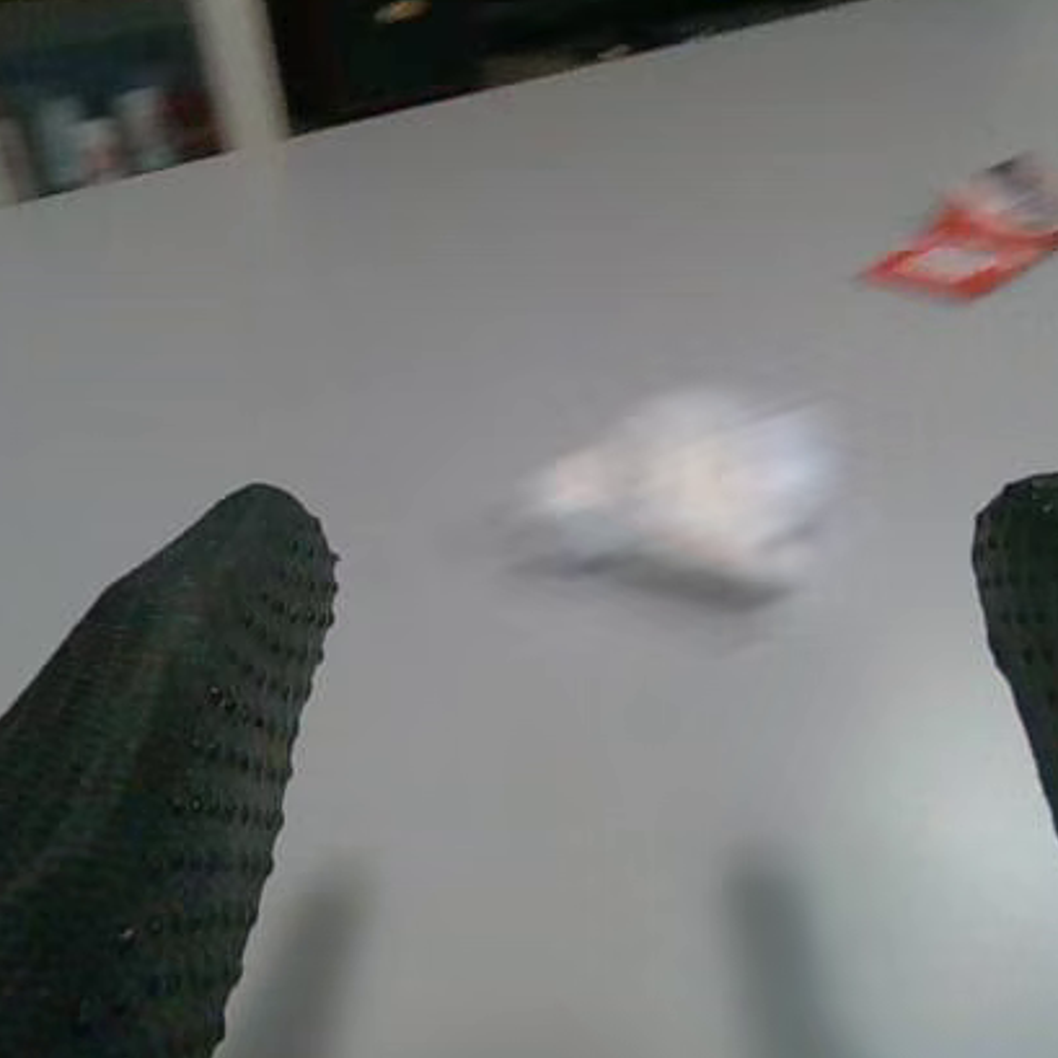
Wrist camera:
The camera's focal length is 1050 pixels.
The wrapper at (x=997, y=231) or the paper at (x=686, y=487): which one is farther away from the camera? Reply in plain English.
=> Ranking the wrapper at (x=997, y=231) and the paper at (x=686, y=487) by depth, the farther comes out as the wrapper.
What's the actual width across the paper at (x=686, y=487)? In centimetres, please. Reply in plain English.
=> Side to side, the width of the paper at (x=686, y=487) is about 5 centimetres.
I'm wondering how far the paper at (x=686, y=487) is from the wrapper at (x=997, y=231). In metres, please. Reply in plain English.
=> Measured in 3D, the distance from the wrapper at (x=997, y=231) to the paper at (x=686, y=487) is 0.27 metres.
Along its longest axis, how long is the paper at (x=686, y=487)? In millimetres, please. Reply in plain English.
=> Measured along its longest side, the paper at (x=686, y=487) is about 73 millimetres.
